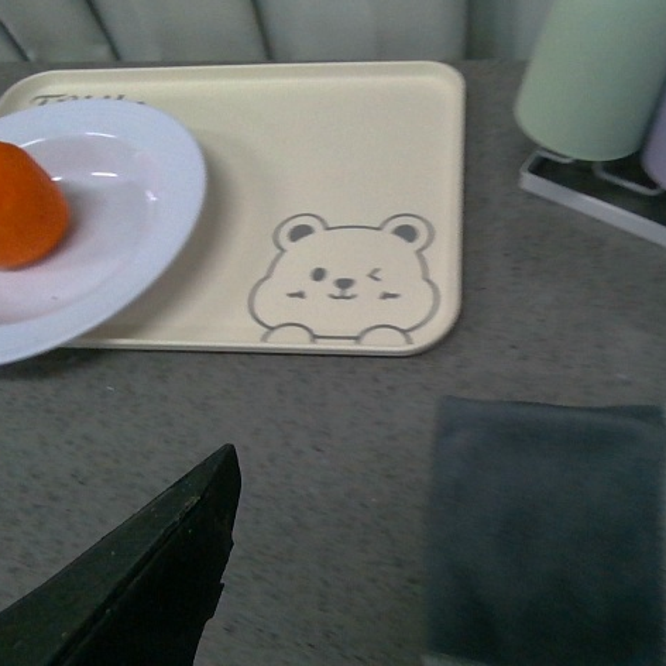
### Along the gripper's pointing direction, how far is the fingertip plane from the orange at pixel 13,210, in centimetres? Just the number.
24.8

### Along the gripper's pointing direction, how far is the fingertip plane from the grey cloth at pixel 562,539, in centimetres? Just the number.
9.6

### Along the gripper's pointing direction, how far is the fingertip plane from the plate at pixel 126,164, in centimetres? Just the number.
34.6

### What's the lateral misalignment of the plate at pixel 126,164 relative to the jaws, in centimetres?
22.1 left

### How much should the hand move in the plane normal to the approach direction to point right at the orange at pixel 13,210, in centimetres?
24.6 left, 3.3 down

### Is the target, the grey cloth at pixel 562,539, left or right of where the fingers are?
right

